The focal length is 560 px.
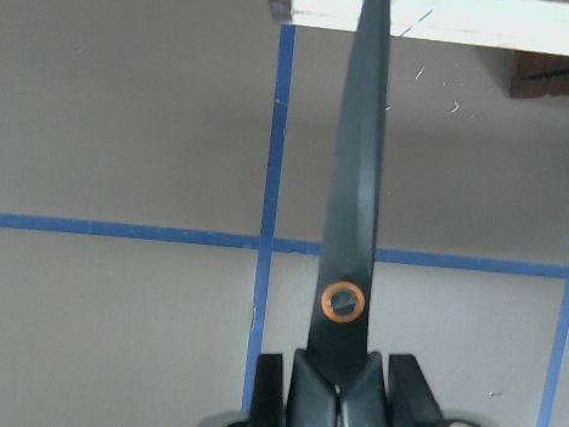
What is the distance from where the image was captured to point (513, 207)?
0.409 m

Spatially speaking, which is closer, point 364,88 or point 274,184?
point 364,88

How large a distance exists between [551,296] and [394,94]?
19.4 centimetres

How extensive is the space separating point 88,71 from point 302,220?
17.4cm

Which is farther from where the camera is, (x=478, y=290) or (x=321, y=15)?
(x=478, y=290)

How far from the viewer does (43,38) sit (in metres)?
0.370

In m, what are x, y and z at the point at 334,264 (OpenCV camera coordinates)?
(0.013, 0.013, 0.146)

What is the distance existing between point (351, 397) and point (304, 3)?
0.207 m

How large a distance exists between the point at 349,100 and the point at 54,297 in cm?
31.8

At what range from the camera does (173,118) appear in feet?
1.255

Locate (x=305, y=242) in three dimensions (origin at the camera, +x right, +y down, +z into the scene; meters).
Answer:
(0.015, 0.021, 0.401)

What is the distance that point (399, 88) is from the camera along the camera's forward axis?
392 millimetres

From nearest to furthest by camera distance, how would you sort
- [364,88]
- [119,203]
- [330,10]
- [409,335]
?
[364,88] → [330,10] → [119,203] → [409,335]

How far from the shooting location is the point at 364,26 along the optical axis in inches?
5.48

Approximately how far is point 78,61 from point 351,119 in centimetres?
28.7

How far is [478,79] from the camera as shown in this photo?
0.396 meters

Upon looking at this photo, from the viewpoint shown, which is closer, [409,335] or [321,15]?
[321,15]

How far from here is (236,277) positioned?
1.311ft

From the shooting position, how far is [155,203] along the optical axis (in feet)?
1.274

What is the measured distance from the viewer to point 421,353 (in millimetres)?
419

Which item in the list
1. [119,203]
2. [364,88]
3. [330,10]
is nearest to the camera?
[364,88]

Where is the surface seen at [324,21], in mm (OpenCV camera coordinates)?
(24, -115, 340)

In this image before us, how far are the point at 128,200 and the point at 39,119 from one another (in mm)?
77
